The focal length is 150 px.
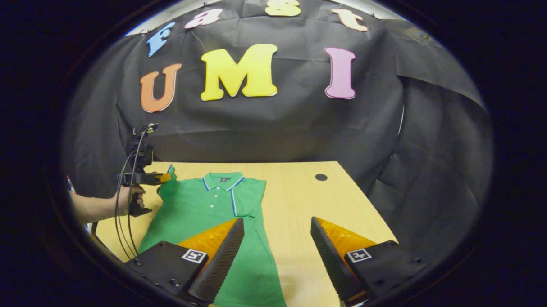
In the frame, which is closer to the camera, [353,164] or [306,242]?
[306,242]

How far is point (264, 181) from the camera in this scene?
1.805 feet

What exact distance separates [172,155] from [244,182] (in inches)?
19.13

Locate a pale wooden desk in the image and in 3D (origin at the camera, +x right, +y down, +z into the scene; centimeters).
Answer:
(298, 199), at (8.2, 17.6, 45.6)

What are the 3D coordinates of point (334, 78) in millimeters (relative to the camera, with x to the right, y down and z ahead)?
(262, -377, 512)

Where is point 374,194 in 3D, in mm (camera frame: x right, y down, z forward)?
(665, 299, 741)

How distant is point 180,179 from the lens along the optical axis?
0.547 meters

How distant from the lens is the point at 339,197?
1.479 feet

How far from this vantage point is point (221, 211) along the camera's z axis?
1.307 feet

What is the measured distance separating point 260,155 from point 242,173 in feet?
0.450

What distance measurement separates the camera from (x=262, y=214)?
0.395 m

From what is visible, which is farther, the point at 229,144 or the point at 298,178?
the point at 229,144

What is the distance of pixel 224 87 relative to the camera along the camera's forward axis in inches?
21.42

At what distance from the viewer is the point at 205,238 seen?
0.092 meters

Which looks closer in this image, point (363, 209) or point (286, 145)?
point (363, 209)

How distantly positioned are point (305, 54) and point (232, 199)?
2.375ft

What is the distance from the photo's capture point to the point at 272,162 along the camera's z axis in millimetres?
709

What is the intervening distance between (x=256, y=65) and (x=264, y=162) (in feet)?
1.697
